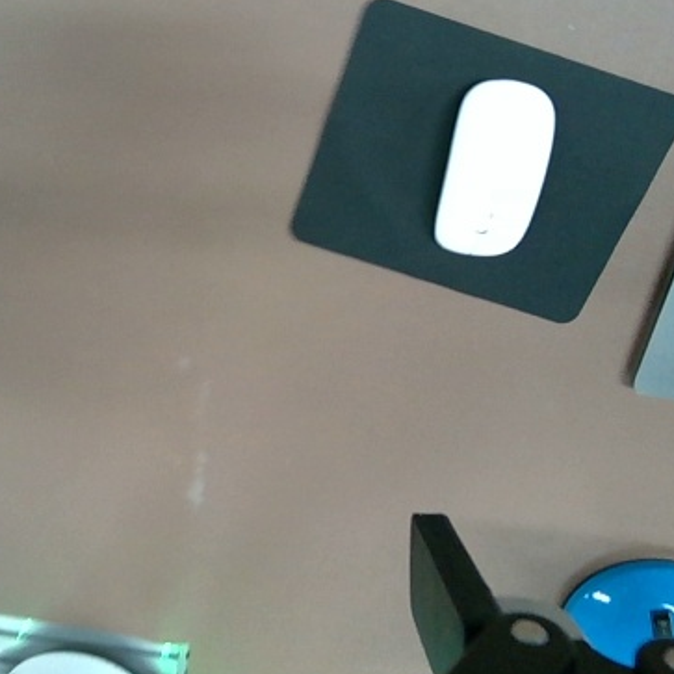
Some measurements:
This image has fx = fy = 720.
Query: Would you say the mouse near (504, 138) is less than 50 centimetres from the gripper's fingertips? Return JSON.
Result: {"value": true}
